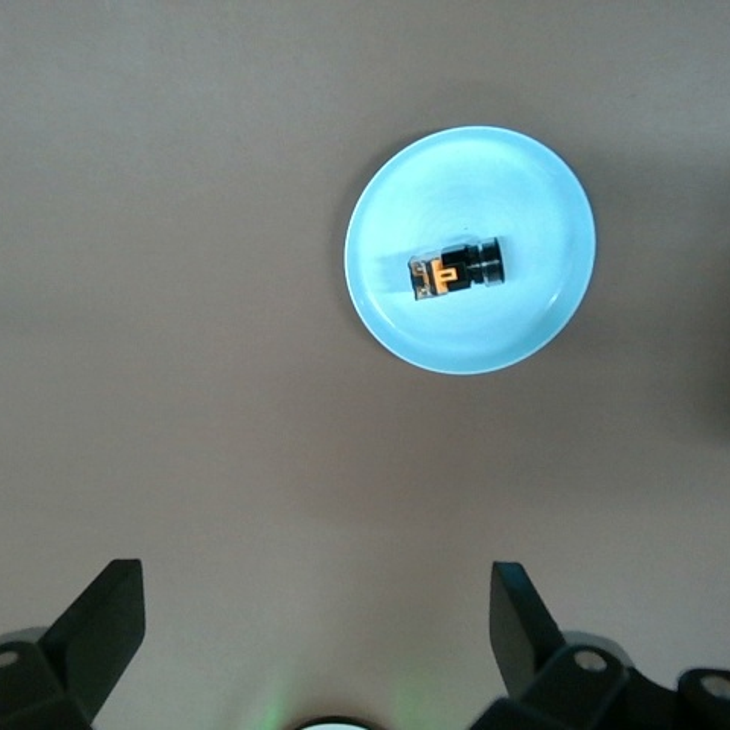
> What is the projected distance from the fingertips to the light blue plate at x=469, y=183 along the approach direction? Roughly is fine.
Roughly 29 centimetres.
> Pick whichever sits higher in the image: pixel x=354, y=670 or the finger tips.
The finger tips.
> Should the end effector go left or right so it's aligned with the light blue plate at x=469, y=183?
Right.
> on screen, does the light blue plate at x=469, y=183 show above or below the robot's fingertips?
Above.
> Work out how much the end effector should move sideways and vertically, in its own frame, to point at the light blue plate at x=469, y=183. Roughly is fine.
9 centimetres to the right, 18 centimetres up.
